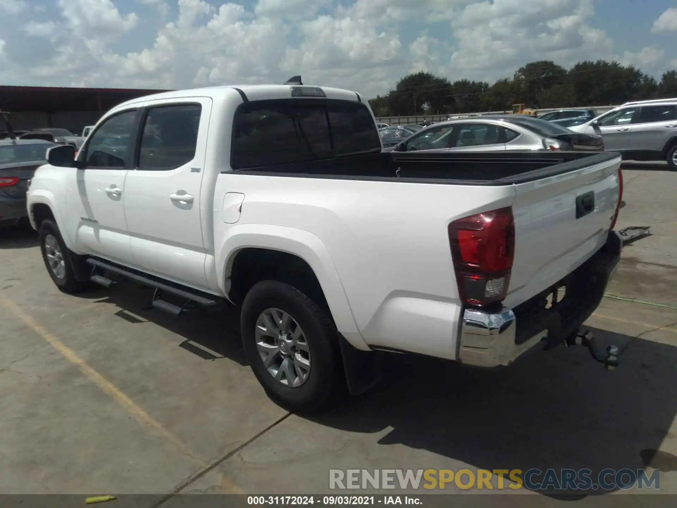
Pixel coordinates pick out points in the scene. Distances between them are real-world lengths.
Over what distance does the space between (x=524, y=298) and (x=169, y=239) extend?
262cm

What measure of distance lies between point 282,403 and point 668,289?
4.25 m

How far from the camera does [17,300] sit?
6.29 meters

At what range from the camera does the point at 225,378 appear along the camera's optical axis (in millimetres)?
4188

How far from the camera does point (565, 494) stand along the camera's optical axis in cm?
282

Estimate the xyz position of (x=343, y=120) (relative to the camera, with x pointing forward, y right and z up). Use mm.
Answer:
(4688, 40, 1126)

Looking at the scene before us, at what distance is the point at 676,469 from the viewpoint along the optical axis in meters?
2.94

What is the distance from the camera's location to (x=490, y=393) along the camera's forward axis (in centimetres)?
378

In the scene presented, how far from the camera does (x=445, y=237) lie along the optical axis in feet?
8.38

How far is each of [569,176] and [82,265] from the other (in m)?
4.92

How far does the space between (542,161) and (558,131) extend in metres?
6.59

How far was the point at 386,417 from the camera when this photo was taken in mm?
3561

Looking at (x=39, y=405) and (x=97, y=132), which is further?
(x=97, y=132)

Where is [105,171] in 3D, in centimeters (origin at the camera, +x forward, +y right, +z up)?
(485, -203, 72)

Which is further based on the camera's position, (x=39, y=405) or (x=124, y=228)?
(x=124, y=228)

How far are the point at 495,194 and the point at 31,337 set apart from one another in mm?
4612

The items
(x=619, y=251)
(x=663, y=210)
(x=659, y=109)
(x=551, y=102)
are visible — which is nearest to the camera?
(x=619, y=251)

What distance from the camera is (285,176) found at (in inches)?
129

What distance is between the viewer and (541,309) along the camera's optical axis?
3.04m

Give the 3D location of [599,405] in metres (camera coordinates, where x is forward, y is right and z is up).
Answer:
(3.57, 1.67, -0.97)

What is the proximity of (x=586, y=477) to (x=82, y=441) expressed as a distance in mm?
2950

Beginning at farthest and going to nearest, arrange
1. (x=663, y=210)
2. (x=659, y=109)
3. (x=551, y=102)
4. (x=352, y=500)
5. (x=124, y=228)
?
(x=551, y=102) > (x=659, y=109) > (x=663, y=210) > (x=124, y=228) > (x=352, y=500)

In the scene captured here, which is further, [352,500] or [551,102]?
[551,102]
